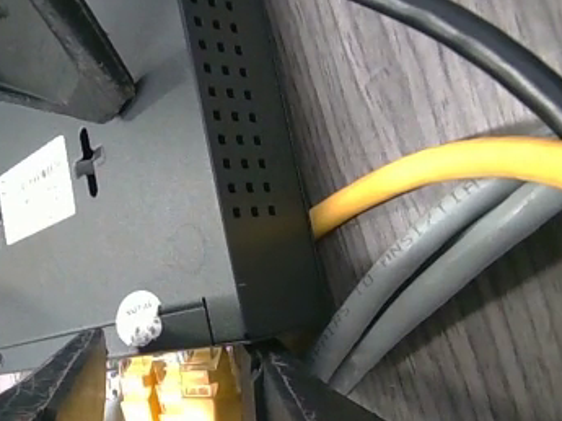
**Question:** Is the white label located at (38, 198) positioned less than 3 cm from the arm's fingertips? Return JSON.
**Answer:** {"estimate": false}

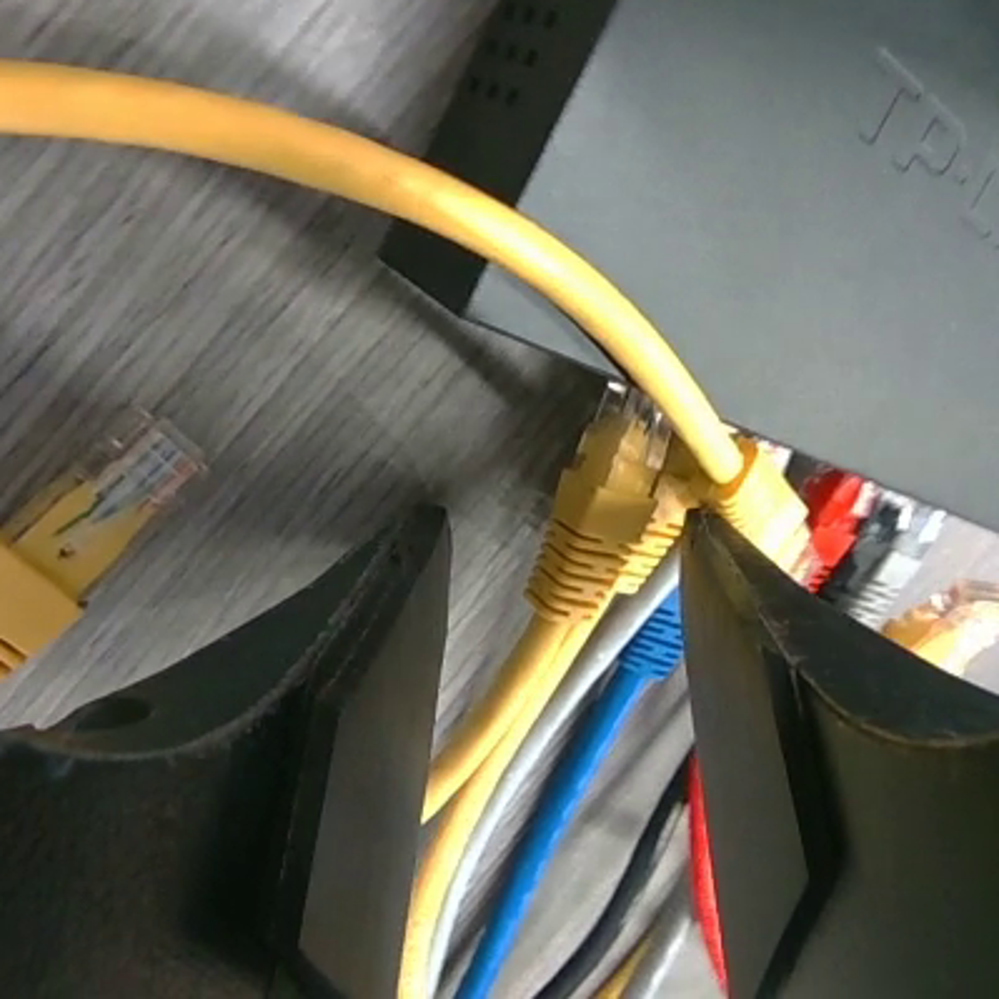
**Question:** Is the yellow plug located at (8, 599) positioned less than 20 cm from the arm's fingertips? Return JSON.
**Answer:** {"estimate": true}

